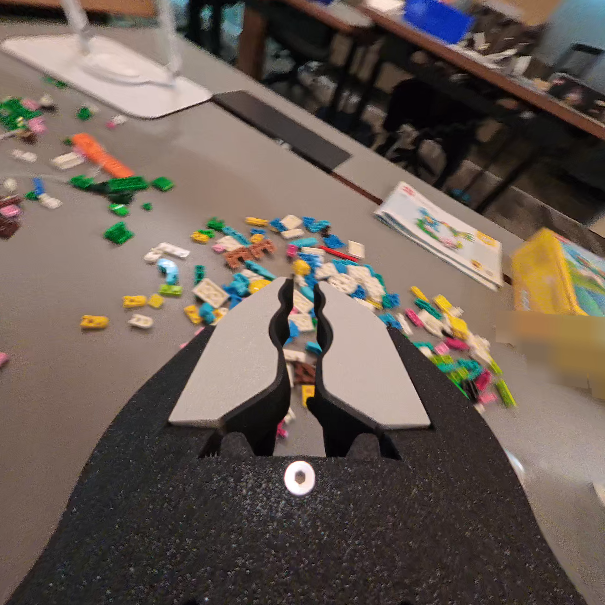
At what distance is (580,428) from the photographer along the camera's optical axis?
9.92 inches

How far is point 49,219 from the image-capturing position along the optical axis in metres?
0.215

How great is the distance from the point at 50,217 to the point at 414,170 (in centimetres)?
250.4

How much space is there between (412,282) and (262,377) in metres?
0.280

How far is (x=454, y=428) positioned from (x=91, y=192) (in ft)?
1.088

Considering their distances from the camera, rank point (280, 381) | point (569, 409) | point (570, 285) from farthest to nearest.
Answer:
point (570, 285)
point (569, 409)
point (280, 381)

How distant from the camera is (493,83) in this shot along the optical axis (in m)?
1.160

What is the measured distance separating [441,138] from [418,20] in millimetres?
529

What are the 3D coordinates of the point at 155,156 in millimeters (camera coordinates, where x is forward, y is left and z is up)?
(303, 175, 174)

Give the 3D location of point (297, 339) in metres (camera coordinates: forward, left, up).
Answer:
(0.219, 0.004, -0.032)

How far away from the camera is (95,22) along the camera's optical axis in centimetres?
46.6

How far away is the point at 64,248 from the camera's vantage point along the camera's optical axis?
20.5 centimetres

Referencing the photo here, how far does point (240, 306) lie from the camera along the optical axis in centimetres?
10.4

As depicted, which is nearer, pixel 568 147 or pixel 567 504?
pixel 567 504

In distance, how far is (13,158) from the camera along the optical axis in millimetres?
241

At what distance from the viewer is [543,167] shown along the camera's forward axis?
2863mm

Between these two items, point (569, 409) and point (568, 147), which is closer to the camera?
point (569, 409)

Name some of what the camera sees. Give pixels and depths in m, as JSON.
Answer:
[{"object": "worktop", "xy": [65, 360], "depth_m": 0.162}]
